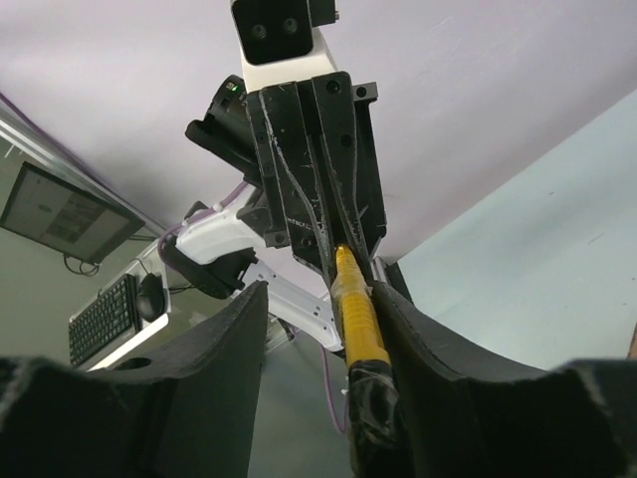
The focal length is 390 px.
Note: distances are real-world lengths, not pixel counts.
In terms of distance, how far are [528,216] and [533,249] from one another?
0.081 metres

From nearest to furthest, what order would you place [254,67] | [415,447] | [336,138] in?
[415,447] → [336,138] → [254,67]

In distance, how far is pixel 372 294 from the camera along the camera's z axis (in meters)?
0.138

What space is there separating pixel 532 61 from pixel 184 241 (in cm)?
70.1

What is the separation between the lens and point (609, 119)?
0.717 meters

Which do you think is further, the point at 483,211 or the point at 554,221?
the point at 483,211

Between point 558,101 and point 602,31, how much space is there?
128 millimetres

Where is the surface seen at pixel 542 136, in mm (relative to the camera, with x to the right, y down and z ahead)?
(459, -219, 805)

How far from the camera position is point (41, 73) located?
2.213 ft

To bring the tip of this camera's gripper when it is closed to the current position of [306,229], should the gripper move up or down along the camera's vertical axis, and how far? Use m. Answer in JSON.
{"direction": "up", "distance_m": 0.024}

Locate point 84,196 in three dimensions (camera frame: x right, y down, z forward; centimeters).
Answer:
(-41.1, -7.8, 66.4)

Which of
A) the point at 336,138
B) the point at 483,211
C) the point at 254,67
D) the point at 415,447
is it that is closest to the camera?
the point at 415,447

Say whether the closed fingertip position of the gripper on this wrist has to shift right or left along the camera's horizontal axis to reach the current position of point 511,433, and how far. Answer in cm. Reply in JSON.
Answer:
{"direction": "right", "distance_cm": 2.5}

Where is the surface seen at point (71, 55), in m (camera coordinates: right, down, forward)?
(-0.434, -0.321, 0.663)

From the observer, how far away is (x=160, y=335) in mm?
783

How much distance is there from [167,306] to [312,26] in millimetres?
670

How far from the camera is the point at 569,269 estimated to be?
0.600 meters

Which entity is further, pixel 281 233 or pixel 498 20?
pixel 498 20

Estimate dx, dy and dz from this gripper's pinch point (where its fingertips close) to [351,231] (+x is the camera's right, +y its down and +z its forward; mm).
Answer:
(15, -22, 37)

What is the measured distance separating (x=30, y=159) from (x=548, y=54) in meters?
1.006

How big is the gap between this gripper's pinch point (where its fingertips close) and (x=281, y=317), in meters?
0.482

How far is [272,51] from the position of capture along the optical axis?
234mm

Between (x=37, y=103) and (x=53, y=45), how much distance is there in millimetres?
113

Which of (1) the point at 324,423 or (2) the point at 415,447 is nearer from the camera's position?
(2) the point at 415,447

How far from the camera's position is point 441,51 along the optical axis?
0.703 metres

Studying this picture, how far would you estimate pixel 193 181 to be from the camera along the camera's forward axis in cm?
80.5

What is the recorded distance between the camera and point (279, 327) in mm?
1039
